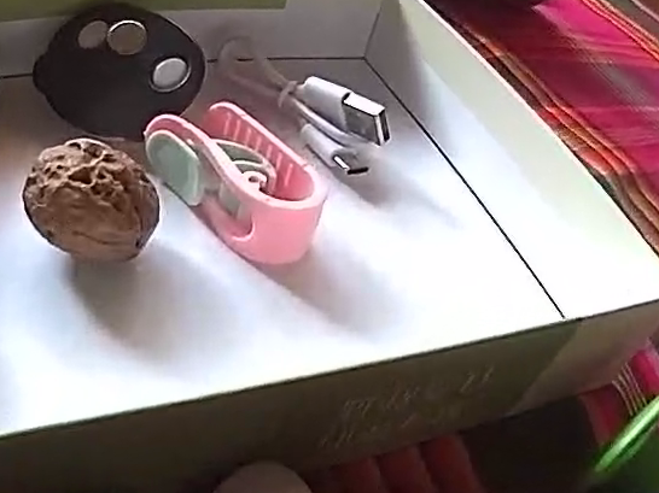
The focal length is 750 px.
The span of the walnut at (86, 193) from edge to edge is 1.1in.
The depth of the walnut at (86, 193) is 5.8in.
